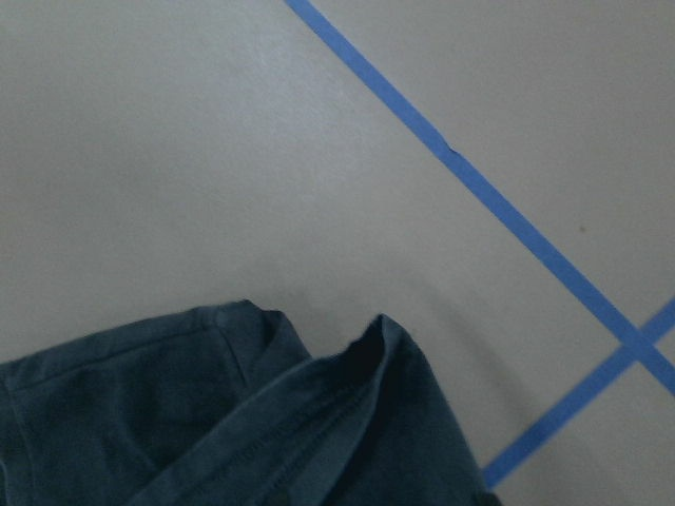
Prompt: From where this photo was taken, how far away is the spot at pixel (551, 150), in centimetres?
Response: Approx. 24.9 centimetres.

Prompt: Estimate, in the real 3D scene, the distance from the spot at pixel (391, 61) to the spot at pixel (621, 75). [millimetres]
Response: Approx. 118 millimetres.

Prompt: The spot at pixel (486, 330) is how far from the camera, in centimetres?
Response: Approx. 24.0 centimetres.

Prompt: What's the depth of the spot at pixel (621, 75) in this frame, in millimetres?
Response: Approx. 250 millimetres.

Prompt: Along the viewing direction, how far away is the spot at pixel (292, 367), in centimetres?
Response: Approx. 23.6 centimetres.

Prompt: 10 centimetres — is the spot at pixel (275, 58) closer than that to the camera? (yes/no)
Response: No.

